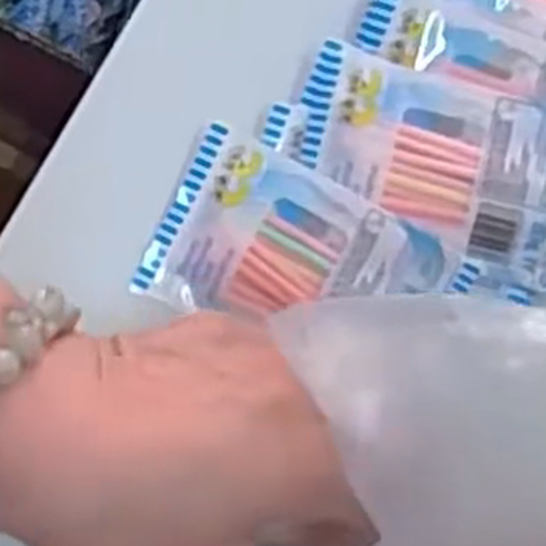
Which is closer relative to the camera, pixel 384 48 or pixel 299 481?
pixel 299 481

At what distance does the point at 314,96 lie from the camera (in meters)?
0.41

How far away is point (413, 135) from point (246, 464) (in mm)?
145

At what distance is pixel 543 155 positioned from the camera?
40.1cm

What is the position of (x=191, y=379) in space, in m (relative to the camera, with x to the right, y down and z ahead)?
(-0.023, 0.030, 0.329)

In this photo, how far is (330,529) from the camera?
14.92 inches

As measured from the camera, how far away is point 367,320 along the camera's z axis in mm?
278

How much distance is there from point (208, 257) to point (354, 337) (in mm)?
133

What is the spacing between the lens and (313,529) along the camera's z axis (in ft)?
1.25

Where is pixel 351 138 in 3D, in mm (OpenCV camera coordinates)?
(27, -46, 405)

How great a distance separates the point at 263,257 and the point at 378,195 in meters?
0.04

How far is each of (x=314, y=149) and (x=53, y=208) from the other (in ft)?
0.34

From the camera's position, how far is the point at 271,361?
0.34 meters

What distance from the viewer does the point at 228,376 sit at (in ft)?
1.09

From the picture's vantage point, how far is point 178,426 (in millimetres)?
313

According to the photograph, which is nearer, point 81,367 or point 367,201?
point 81,367

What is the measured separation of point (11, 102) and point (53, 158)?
15.0 cm

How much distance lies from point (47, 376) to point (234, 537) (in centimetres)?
6.8

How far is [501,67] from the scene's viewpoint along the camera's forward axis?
0.41m

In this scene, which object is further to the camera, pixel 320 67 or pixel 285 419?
pixel 320 67

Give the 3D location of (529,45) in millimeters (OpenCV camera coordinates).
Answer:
(89, -79, 411)
